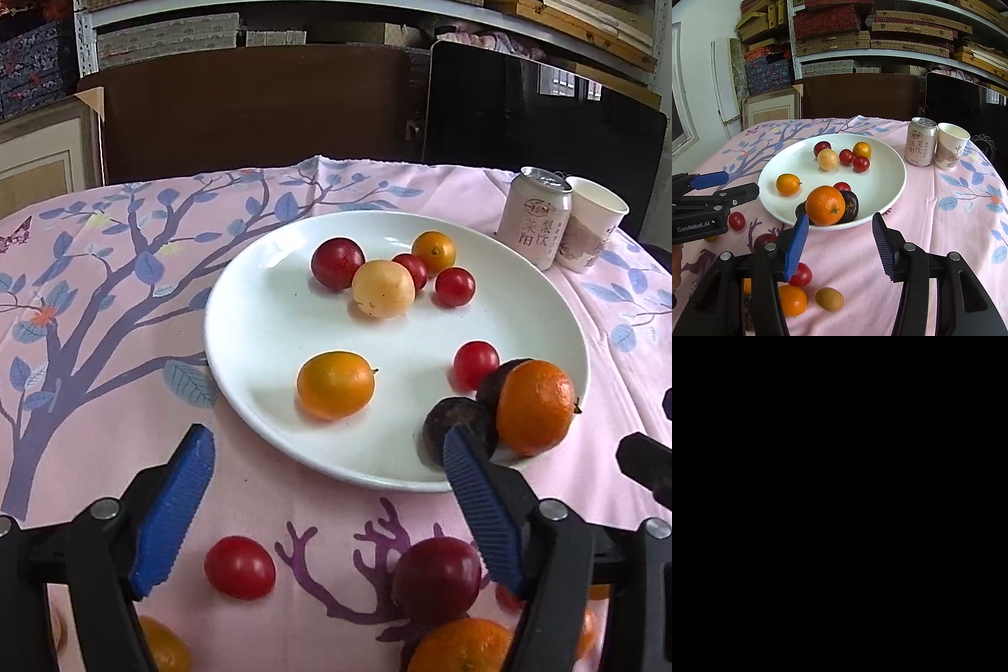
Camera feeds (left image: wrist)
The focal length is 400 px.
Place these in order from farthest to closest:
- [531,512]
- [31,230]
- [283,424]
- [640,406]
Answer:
1. [31,230]
2. [640,406]
3. [283,424]
4. [531,512]

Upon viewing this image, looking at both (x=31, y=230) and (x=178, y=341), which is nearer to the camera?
(x=178, y=341)

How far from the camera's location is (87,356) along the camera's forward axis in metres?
0.24

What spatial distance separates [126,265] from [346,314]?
0.677 ft

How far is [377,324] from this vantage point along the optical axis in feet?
0.91

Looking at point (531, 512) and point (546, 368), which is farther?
point (546, 368)

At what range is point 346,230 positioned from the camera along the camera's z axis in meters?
0.33

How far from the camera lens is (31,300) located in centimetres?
28.2

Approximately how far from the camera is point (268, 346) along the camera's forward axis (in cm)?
25.4

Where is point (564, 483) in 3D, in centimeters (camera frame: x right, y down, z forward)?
(13.6, 8.7, 19.4)

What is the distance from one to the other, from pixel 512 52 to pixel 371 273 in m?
1.16

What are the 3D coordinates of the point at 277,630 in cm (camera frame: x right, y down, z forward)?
(-2.6, 13.1, 13.8)

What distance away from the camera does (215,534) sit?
0.17 meters

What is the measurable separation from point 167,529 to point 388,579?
4.90 inches

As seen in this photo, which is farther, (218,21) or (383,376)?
(218,21)

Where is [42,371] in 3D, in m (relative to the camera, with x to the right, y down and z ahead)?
(-0.213, 0.026, 0.228)

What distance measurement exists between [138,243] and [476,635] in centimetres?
39.9

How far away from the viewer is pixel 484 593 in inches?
5.97

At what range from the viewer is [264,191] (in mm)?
406

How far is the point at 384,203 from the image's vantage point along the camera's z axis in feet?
1.36

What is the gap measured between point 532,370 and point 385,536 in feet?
0.35

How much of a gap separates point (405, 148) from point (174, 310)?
3.071 ft

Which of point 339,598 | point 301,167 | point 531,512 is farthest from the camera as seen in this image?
point 301,167
